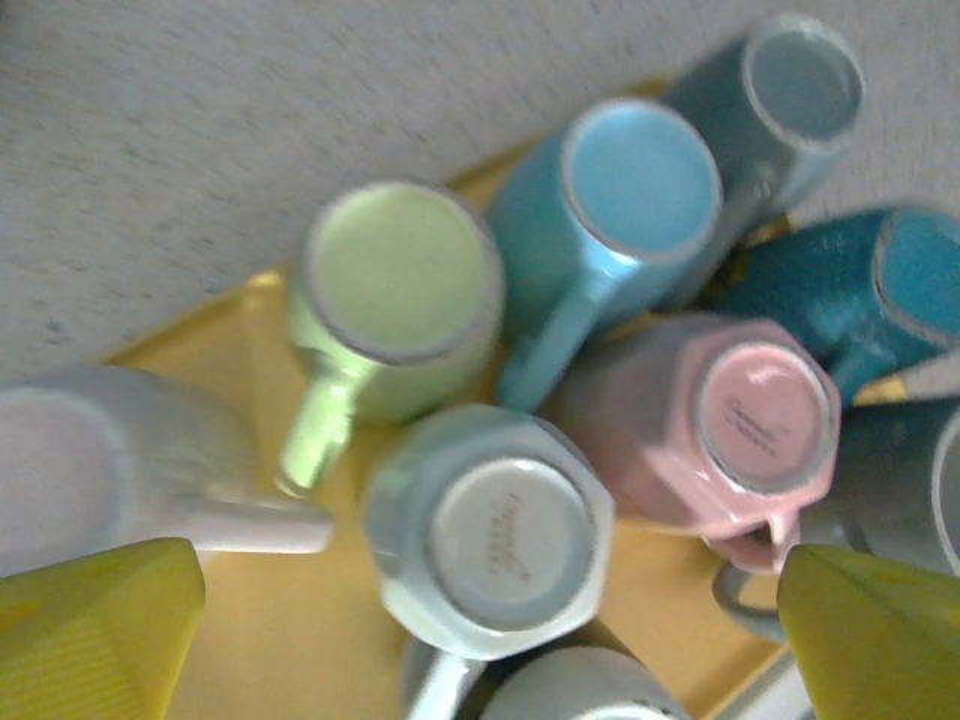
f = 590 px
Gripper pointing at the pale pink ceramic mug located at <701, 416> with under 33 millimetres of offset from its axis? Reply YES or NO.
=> NO
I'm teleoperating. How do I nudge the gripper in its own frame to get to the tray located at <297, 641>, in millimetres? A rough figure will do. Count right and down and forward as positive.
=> [-78, 139, 91]
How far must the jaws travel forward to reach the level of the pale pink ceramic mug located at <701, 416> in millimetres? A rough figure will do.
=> 77
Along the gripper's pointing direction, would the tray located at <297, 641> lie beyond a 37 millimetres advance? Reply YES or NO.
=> YES
